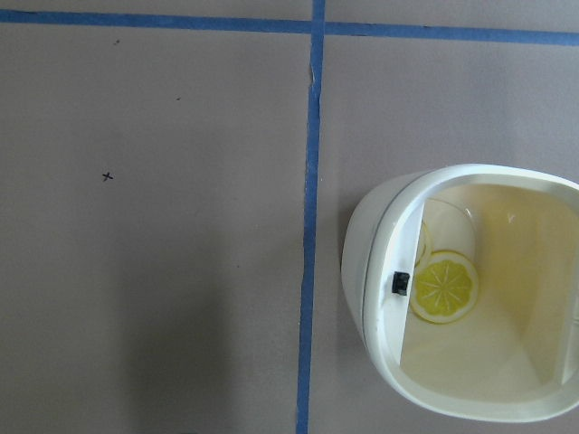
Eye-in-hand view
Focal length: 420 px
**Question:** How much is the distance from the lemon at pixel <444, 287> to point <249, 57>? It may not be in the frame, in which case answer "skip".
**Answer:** around 0.247 meters

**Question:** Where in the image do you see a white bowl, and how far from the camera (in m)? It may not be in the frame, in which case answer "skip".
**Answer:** <371, 271>, 0.219 meters

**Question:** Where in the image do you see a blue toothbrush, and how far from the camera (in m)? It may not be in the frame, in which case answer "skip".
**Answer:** skip

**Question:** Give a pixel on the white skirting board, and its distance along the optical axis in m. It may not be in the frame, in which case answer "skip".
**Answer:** skip

